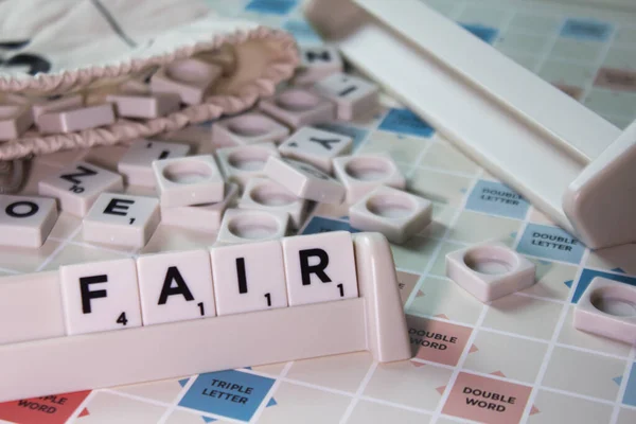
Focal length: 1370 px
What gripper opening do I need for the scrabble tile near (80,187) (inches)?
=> 0.6 in
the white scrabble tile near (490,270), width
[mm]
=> 16 mm
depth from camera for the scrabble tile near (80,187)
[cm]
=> 40.5 cm
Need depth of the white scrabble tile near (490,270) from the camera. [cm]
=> 37.2 cm
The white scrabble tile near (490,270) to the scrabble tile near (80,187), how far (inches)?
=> 4.9 in
